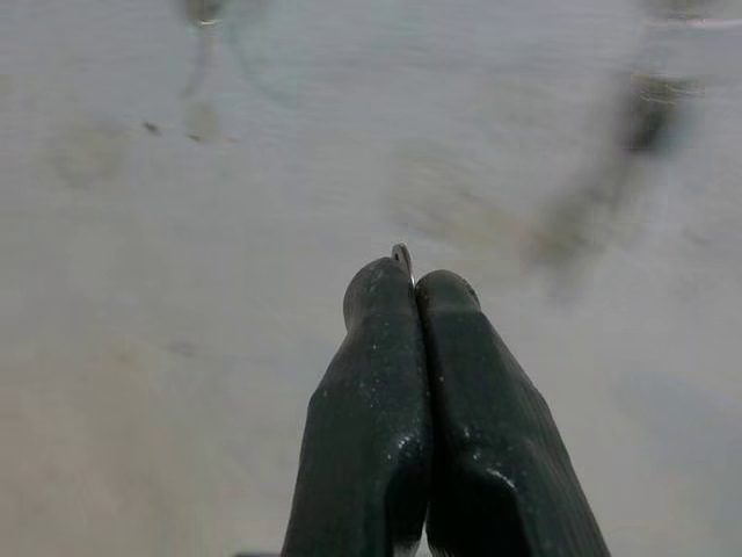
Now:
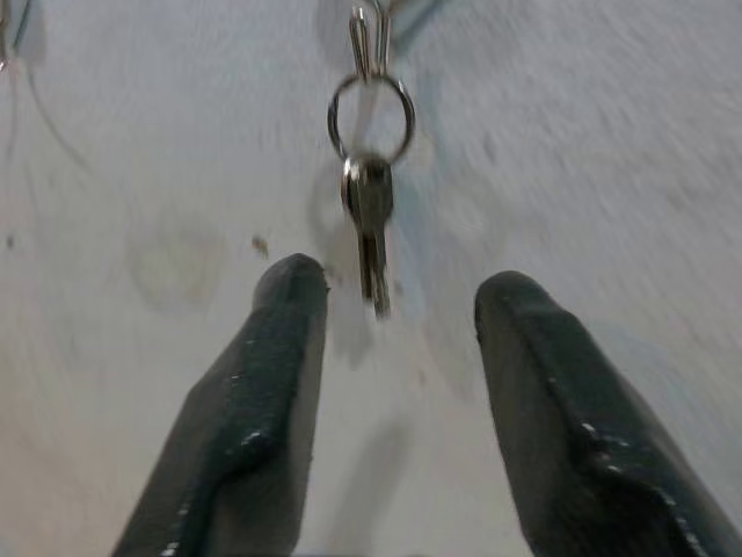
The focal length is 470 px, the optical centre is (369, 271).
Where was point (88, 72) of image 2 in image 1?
out of view
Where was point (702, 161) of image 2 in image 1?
[287, 63]
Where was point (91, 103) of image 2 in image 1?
out of view
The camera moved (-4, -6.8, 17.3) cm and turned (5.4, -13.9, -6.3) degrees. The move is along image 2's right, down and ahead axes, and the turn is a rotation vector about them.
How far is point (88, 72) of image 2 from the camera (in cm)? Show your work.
In image 1: out of view, so can't triangulate
Depth by eye ~ 19.0 cm
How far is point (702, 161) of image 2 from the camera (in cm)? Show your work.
In image 1: (287, 63)
Lens distortion: small
Corrected for the turn = (287, 63) rotated by (-5.4, 13.9, 6.3) degrees = (423, 114)
Disparity in x = 423 - 702 = -279 px
Pixels from centre = 423 - 369 = 54 px
Depth = (focal length * move right - pixels from centre * move ahead) / disparity = (470 * (-4) - 54 * 17.3) / (-279) = (-1880 - 934.2) / (-279) = -2814.2 / (-279) = 10.1 cm
